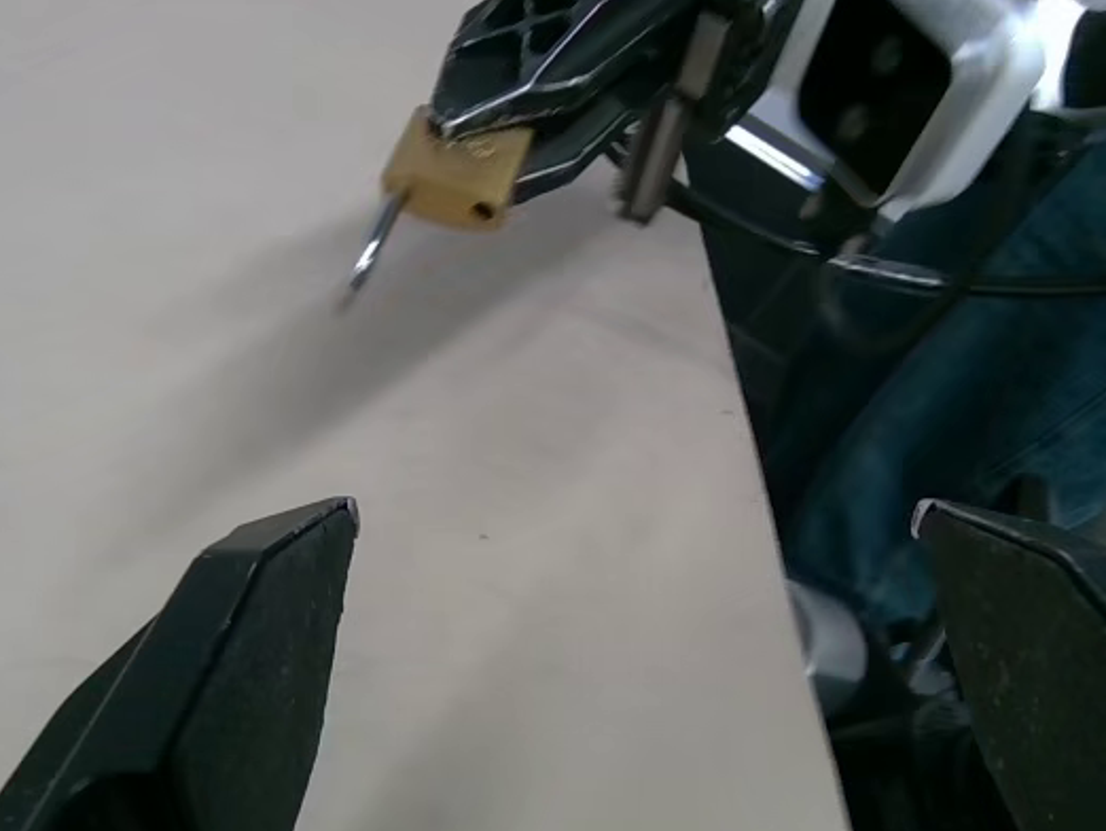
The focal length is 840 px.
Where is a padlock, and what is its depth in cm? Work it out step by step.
Location: (456, 168)
Edges: (392, 151), (513, 185)
Size in pixels = √((513 − 392)² + (185 − 151)²) = 126 px
Real size ≈ 2.2 cm
Depth = focal length × real size ÷ size in pixels = 840 × 2.2 ÷ 126 = 14.7 cm
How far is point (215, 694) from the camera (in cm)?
6.4
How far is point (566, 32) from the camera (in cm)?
15.0
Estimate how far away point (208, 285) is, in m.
0.239
